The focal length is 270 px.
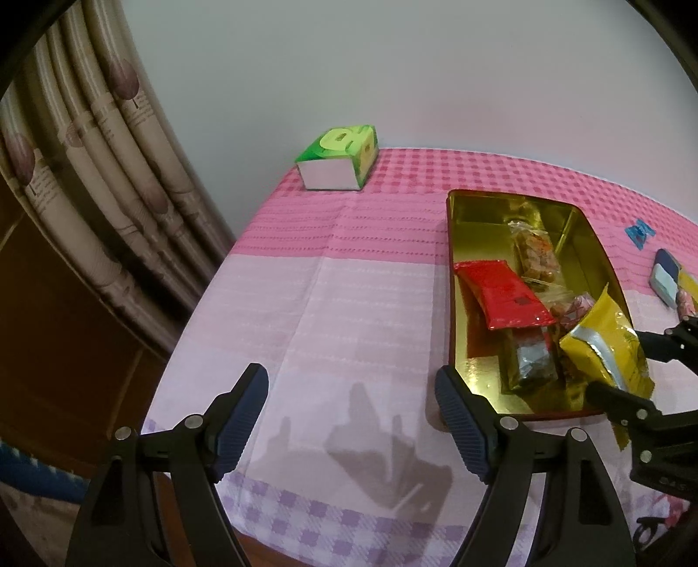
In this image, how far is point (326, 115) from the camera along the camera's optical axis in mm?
439

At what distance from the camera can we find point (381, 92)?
1.234 feet

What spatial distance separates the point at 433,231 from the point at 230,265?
0.863 feet

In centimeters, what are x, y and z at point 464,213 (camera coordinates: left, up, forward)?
(-13.5, 9.6, 28.5)

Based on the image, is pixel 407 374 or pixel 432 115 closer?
pixel 407 374

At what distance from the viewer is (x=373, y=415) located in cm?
19.3

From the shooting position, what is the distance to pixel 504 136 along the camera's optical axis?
36.9 centimetres

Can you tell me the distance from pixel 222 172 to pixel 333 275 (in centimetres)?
55.2

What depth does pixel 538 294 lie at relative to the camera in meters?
0.220

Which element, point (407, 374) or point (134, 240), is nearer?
point (407, 374)

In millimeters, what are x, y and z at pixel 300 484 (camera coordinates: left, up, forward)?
(38, -146, 166)

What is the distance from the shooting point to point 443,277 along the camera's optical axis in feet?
0.856

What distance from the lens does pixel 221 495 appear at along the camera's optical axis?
0.162 metres

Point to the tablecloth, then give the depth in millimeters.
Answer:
(349, 305), 261 millimeters

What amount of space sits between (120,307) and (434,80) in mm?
828

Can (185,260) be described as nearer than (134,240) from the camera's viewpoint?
No

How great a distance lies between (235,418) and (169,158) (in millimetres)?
753

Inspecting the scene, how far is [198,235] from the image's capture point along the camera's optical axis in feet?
2.332
